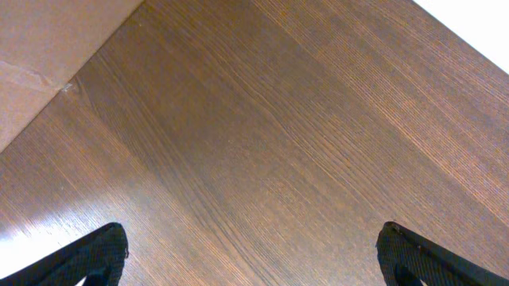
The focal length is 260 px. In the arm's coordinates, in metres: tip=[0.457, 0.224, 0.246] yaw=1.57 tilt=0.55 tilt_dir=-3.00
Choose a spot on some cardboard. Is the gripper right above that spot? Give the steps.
Cardboard: at (56, 31)
Going straight down, the gripper lands at: (271, 185)
Gap right in the image ~ -0.277 m
Gap up in the image ~ 0.198 m
Image right, in the arm's axes = (cos(yaw), sin(yaw)) = (cos(1.57), sin(1.57)) = (0.001, 1.000)
Image up, in the arm's axes = (-sin(yaw), cos(yaw)) = (-1.000, 0.001)
Move = gap right * image right + gap up * image up = -0.277 * (0.001, 1.000) + 0.198 * (-1.000, 0.001) = (-0.198, -0.277) m
Goal = tip + move = (0.457, 0.224) + (-0.198, -0.277) = (0.259, -0.053) m
Distance to move = sqrt((-0.198)**2 + (-0.277)**2) = 0.340 m
Lined up (within 0.02 m)? 0.340 >= 0.02, so no
